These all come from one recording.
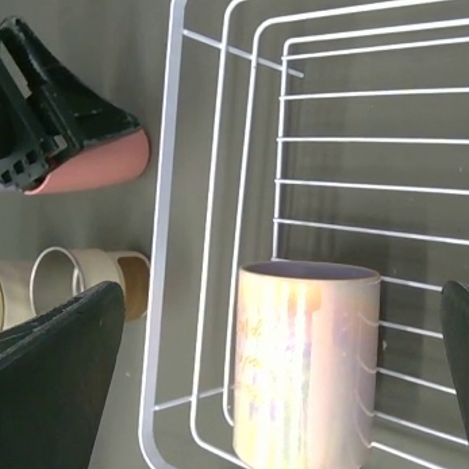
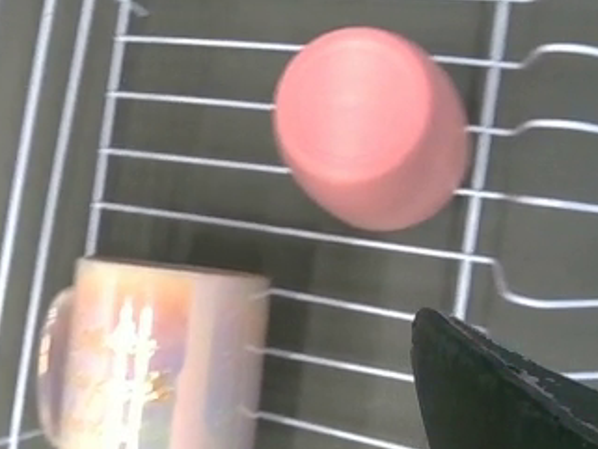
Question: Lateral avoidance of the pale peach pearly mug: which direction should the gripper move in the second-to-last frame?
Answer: left

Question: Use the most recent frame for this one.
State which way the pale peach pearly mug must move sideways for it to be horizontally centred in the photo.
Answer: right

